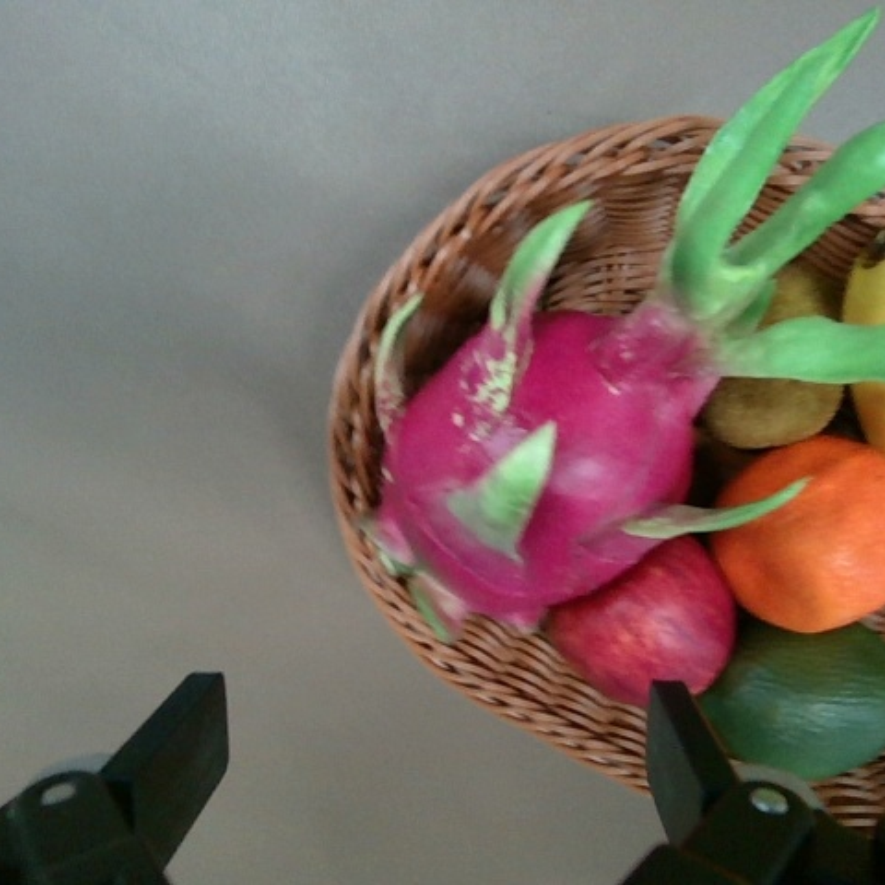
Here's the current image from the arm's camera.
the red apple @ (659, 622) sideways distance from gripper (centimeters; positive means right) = 7.3
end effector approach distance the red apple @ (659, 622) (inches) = 3.6
